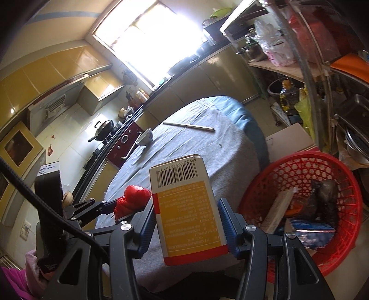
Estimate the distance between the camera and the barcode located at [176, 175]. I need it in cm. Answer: Around 10.7 centimeters
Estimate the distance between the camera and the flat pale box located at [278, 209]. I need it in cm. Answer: Around 22.8 centimeters
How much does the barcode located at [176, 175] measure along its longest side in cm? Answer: Around 3.1 centimeters
